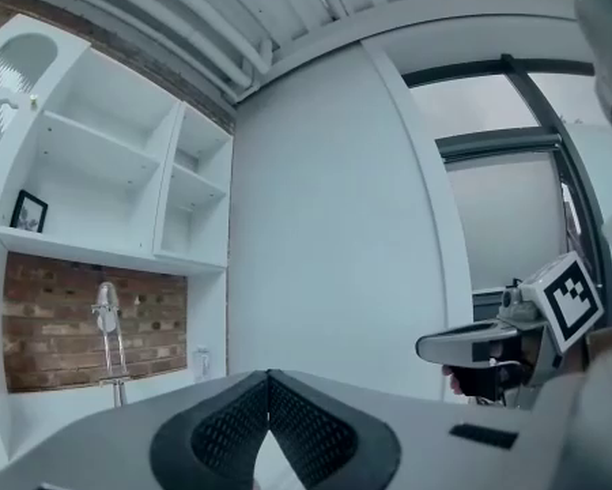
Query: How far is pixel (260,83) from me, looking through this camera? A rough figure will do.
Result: Around 127cm
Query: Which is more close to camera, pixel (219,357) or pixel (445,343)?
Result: Pixel (445,343)
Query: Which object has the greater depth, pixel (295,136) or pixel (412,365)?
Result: Pixel (295,136)
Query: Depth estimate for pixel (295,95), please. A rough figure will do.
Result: Around 123cm
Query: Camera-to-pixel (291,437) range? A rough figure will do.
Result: Around 7cm
